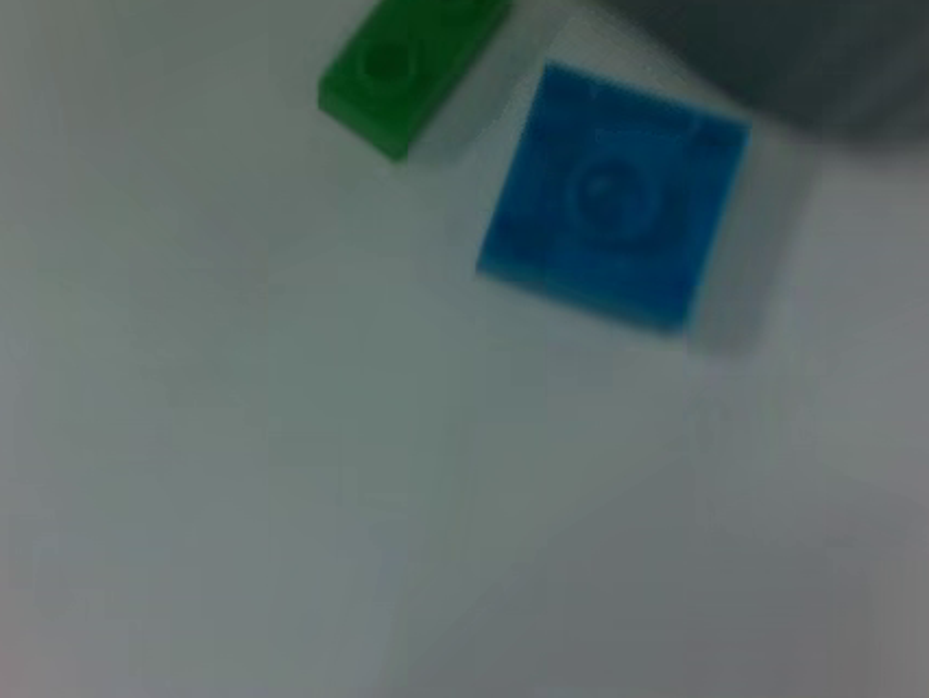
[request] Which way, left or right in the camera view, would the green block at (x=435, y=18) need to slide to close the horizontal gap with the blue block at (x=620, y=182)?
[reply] Right
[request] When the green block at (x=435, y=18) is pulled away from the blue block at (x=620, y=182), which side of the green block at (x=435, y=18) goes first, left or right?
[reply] Left
